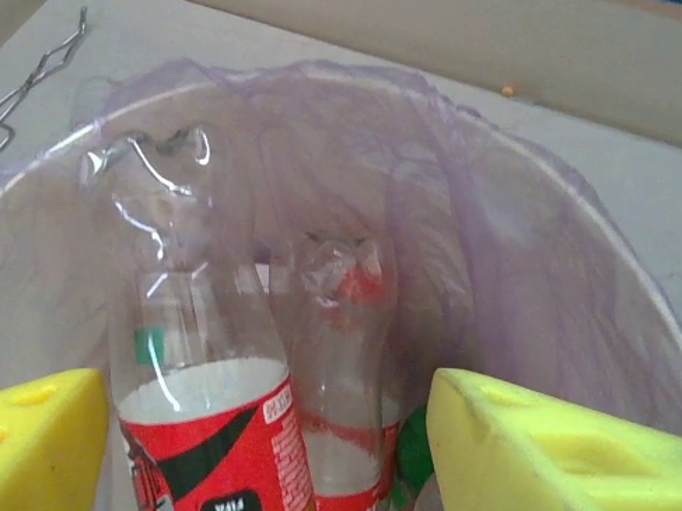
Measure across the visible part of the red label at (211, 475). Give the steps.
Physical size ~ 6.4 cm
Edges: (135, 491), (305, 456)
Size in the image = sqrt((305 - 135)**2 + (491 - 456)**2) = 174 px
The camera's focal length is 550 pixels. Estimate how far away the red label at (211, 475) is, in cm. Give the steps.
Depth = focal length * physical size / size in the image = 550 * 6.4 / 174 = 20.2 cm
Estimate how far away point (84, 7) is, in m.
0.72
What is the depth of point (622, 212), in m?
0.47
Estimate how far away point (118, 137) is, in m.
0.23
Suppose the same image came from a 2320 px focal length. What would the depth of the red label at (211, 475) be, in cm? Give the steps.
Depth = focal length * physical size / size in the image = 2320 * 6.4 / 174 = 85.3 cm
